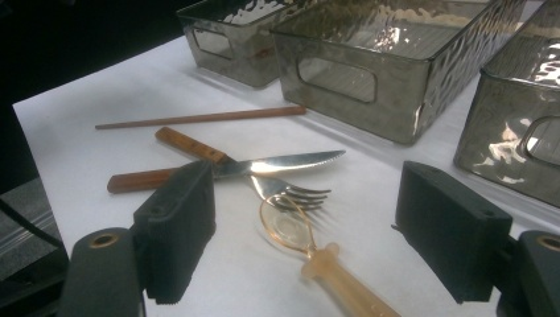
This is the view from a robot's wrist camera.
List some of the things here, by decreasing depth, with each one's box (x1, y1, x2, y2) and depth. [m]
- clear gray plastic bin: [177, 0, 313, 87], 0.321 m
- clear gray plastic bin: [272, 0, 526, 144], 0.205 m
- beige handled whisk: [260, 195, 399, 317], 0.197 m
- clear gray plastic bin: [454, 0, 560, 207], 0.172 m

